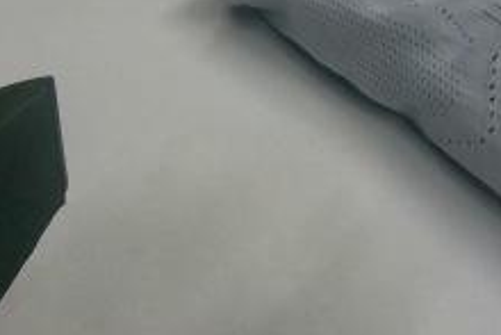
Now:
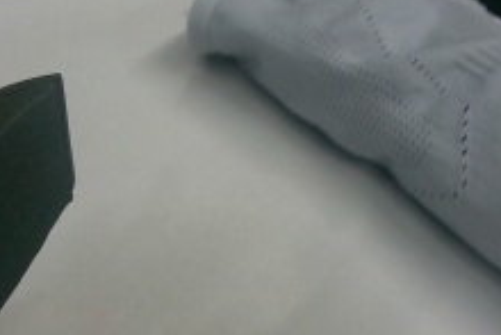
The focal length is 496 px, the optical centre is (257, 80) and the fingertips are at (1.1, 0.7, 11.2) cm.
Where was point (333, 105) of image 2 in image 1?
[361, 56]
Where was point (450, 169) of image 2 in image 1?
[477, 116]
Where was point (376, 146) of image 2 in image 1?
[403, 96]
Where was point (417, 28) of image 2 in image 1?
out of view
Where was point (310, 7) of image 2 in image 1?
out of view
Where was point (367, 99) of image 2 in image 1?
[395, 48]
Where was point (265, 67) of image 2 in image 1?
[293, 18]
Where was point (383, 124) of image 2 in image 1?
[411, 73]
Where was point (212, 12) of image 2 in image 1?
out of view
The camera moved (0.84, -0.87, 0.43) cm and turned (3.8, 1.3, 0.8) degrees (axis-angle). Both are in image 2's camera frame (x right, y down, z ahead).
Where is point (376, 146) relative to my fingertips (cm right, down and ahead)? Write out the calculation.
Match in image 1: (403, 96)
Lens distortion: small
Corrected for the turn = (403, 96) rotated by (-3.8, -1.3, -0.8) degrees = (392, 127)
Disparity in y = 127 - 146 = -19 px
Pixels from centre = 127 - 80 = 47 px
Depth = (focal length * move down - pixels from centre * move ahead) / disparity = (496 * (-0.87) - 47 * 0.43) / (-19) = (-431.52 - 20.21) / (-19) = -451.73 / (-19) = 23.8 cm
Right of the camera = (x - centre x) * depth / focal length = (376 - 257) * 23.8 / 496 = 5.7 cm
Down from the camera = (y - centre y) * depth / focal length = (146 - 80) * 23.8 / 496 = 3.2 cm
Offset = (right, down, depth) - fingertips = (5.7, 3.2, 23.8) - (1.1, 0.7, 11.2) = (4.6, 2.5, 12.6) cm
Between the fingers? no
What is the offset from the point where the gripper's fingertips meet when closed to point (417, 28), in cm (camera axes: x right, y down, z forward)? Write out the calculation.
Match in image 1: out of view, so can't triangulate
Depth by eye ≈ 24.4 cm
Right of the camera = (x - centre x) * depth / focal length = (417 - 257) * 24.4 / 496 = 7.9 cm
Down from the camera = (y - centre y) * depth / focal length = (28 - 80) * 24.4 / 496 = -2.6 cm
Offset = (right, down, depth) - fingertips = (7.9, -2.6, 24.4) - (1.1, 0.7, 11.2) = (6.8, -3.3, 13.2) cm
Between the fingers? no
